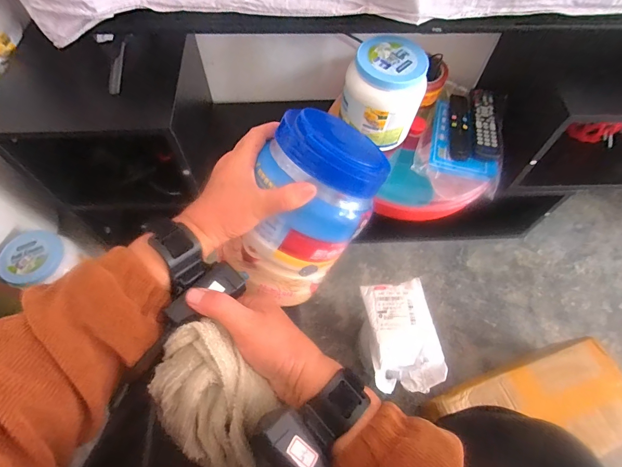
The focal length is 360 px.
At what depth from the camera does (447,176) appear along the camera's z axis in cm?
69.2

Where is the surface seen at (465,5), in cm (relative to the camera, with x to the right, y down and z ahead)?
(23.4, -34.6, 55.2)

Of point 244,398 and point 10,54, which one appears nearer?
point 244,398

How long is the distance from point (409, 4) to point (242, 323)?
1.645ft

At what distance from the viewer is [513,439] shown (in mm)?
369

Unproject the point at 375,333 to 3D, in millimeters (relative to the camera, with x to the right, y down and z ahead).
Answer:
(117, 181, 648)

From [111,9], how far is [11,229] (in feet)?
1.72

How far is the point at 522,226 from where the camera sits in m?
0.92

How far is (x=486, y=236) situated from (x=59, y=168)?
0.99m

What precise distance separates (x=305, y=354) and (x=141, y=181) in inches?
24.70

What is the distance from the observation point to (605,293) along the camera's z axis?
0.90 m

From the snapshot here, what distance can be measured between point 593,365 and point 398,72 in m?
0.65

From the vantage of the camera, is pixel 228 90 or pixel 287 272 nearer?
pixel 287 272

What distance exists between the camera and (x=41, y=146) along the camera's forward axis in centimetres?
63.1

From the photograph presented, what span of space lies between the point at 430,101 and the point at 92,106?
0.65m

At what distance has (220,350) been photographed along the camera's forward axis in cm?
28.9

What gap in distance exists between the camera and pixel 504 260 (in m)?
0.93

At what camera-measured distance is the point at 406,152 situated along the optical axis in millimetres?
753

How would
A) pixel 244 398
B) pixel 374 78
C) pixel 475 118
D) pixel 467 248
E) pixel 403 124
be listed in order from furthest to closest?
pixel 467 248, pixel 475 118, pixel 403 124, pixel 374 78, pixel 244 398

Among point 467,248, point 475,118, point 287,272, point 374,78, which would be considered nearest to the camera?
point 287,272

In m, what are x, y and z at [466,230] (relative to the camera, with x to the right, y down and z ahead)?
(0.404, -0.008, 0.934)

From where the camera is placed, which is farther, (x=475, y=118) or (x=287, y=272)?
(x=475, y=118)

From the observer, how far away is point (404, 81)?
0.59 meters
